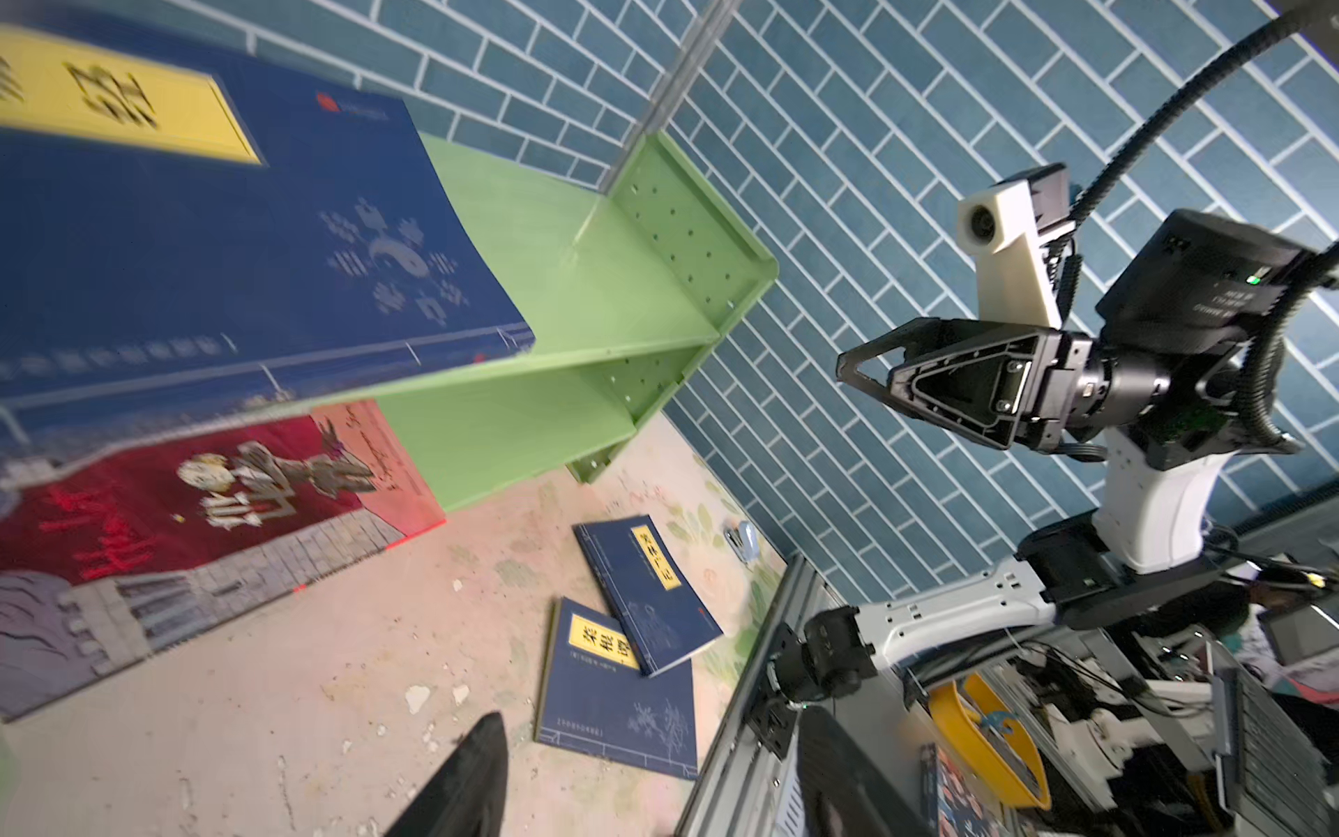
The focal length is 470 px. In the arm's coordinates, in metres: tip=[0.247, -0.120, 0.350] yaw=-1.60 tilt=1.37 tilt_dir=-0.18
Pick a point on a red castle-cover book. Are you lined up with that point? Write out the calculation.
Red castle-cover book: at (180, 522)
Where the gripper would land if lowered vertically: below the picture
Offset right in the picture ≈ -0.144 m
Offset up in the picture ≈ 0.126 m
Picture right, in the arm's axes = (cos(yaw), sin(yaw)) = (cos(-1.60), sin(-1.60)) = (-0.029, -1.000)
Picture up, in the arm's axes = (-sin(yaw), cos(yaw)) = (1.000, -0.029)
Move = offset right * picture right + offset up * picture up = -0.144 * (-0.029, -1.000) + 0.126 * (1.000, -0.029) = (0.130, 0.140) m
Target = tip + move = (0.247, -0.120) + (0.130, 0.140) = (0.377, 0.020) m
Length of the move = sqrt(0.130^2 + 0.140^2) = 0.191 m
Lined up (within 0.02 m)? 0.191 >= 0.02, so no
